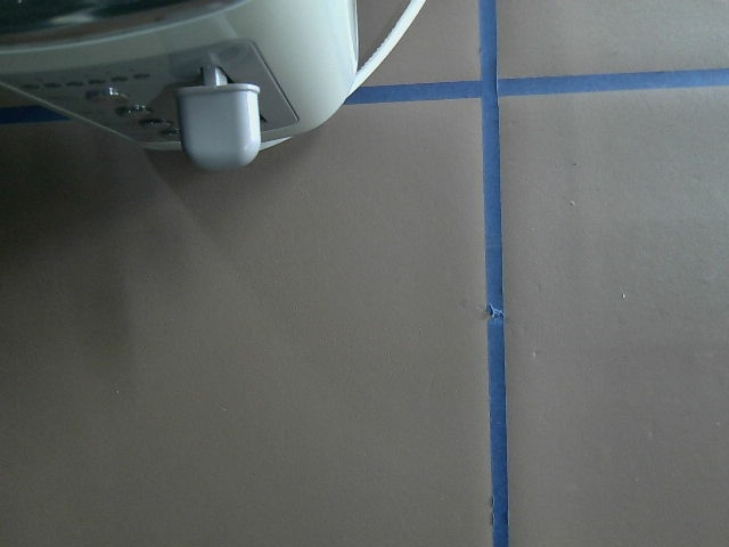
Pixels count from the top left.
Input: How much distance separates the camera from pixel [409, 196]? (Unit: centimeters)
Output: 31.7 cm
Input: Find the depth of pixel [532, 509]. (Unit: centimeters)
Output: 32.8 cm
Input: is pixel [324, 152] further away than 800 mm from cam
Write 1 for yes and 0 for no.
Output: 0
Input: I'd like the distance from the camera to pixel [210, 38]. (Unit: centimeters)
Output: 15.3 cm
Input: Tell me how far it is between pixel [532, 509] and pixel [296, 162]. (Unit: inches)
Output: 10.1 in
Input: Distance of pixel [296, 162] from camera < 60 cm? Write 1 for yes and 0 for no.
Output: 1
